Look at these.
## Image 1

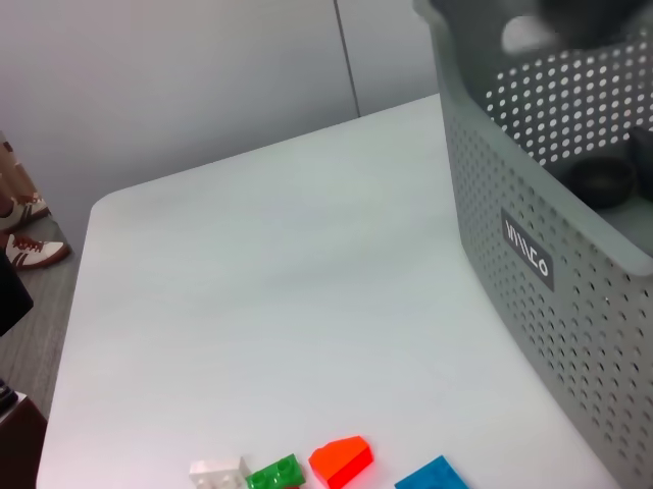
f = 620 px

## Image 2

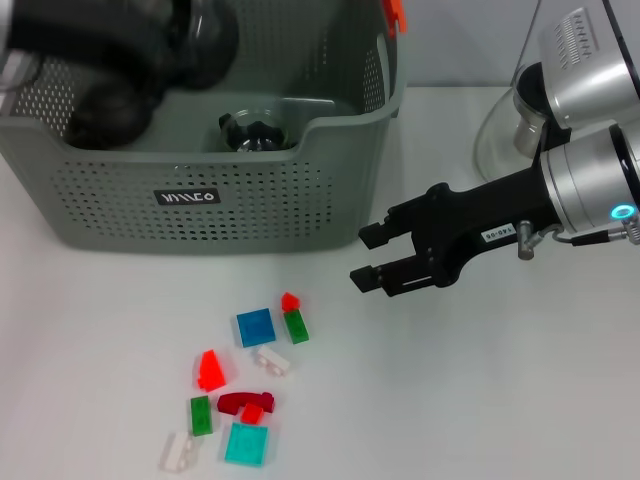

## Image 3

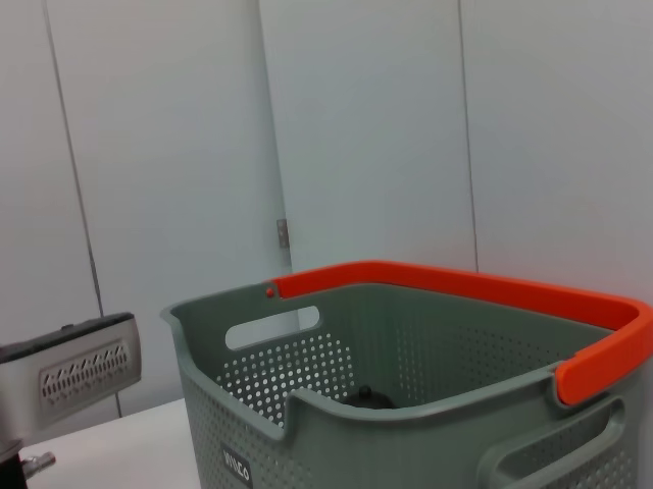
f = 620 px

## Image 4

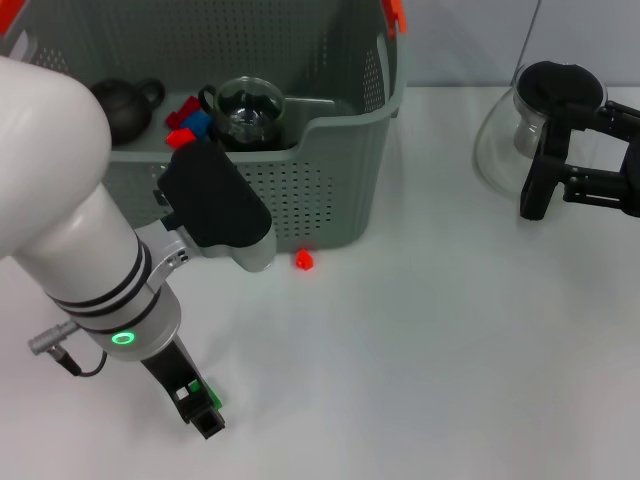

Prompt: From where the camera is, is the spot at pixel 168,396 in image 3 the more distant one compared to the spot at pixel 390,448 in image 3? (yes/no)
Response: yes

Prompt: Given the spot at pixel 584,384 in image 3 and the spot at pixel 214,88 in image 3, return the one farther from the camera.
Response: the spot at pixel 214,88 in image 3

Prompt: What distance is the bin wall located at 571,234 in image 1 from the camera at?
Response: 25.8 centimetres

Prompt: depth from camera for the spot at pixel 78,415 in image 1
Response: 43.8 centimetres

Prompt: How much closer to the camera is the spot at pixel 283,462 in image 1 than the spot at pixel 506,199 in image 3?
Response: 17.3 centimetres

